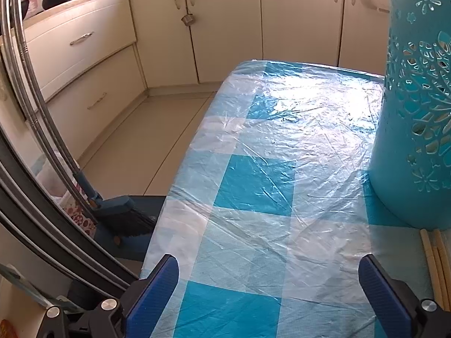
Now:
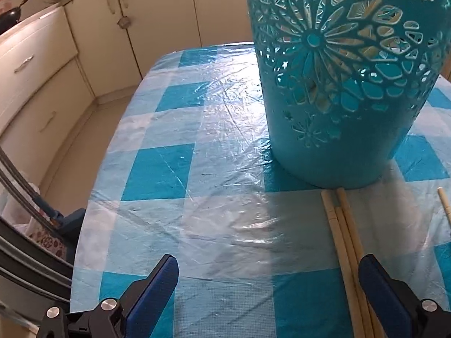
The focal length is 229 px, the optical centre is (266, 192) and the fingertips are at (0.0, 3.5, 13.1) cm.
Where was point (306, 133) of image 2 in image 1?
[422, 179]
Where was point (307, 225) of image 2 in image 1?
[405, 260]
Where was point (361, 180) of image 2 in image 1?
[445, 224]
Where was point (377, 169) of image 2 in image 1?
out of view
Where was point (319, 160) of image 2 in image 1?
[423, 203]
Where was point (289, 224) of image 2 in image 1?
[391, 258]
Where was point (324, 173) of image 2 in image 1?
[422, 215]
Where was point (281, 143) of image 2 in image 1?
[386, 180]
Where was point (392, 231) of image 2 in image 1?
out of view
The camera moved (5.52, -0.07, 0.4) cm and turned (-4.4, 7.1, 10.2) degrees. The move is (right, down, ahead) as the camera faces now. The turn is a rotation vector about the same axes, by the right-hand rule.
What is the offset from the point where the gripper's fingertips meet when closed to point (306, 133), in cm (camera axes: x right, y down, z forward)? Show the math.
In image 1: (422, 179)
Lens distortion: too large to triangulate
Estimated depth ≈ 12.1 cm
Right of the camera = (x - centre x) × depth / focal length = (306 - 266) × 12.1 / 229 = 2.1 cm
Down from the camera = (y - centre y) × depth / focal length = (133 - 192) × 12.1 / 229 = -3.1 cm
Offset = (right, down, depth) - fingertips = (2.1, -3.1, 12.1) - (0.0, 3.5, 13.1) = (2.1, -6.6, -1.0) cm
Would closing now pinch that exact spot? no
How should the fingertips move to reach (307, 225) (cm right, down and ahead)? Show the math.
In image 1: (405, 260)
Lens distortion: too large to triangulate
Estimated depth ≈ 13.6 cm
Right of the camera = (x - centre x) × depth / focal length = (307 - 266) × 13.6 / 229 = 2.4 cm
Down from the camera = (y - centre y) × depth / focal length = (225 - 192) × 13.6 / 229 = 2.0 cm
Offset = (right, down, depth) - fingertips = (2.4, 2.0, 13.6) - (0.0, 3.5, 13.1) = (2.4, -1.5, 0.5) cm
Would closing now pinch that exact spot? maybe
